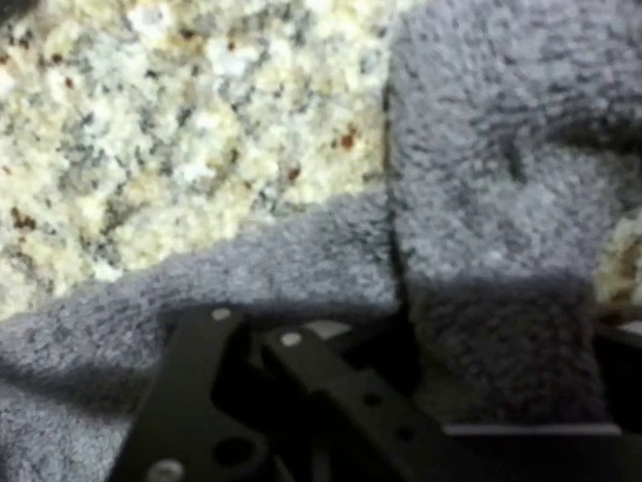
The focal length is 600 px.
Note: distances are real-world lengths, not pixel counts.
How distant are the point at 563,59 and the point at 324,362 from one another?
7.4 cm

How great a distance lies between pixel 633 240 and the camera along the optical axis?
135 mm

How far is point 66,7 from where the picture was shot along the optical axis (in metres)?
0.155

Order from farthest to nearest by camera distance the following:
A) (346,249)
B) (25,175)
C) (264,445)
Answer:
(25,175) → (346,249) → (264,445)

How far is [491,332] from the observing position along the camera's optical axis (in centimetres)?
11.7

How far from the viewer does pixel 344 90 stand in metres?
0.142

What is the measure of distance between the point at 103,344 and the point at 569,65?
4.86 inches

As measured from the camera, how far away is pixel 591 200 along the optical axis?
0.118 m

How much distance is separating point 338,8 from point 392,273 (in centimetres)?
6.3

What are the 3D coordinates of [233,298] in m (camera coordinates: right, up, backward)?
(-0.021, -0.014, -0.143)

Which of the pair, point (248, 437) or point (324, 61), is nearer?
point (248, 437)

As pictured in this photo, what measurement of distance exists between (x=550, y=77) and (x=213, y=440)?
90mm

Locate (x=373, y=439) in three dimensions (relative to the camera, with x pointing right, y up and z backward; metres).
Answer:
(0.008, -0.028, -0.085)

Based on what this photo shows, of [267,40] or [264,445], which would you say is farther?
[267,40]

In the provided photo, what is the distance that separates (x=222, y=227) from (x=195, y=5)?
55mm

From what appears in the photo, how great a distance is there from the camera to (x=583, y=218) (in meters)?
0.117

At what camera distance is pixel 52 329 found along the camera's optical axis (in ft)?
0.511

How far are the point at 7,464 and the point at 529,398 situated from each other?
12.6 cm

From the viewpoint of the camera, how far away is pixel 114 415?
15.1 centimetres

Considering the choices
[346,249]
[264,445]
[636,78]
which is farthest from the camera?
[346,249]

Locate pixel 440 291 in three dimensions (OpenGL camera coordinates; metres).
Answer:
(0.024, -0.010, -0.121)

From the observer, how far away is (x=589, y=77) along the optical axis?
0.371 feet
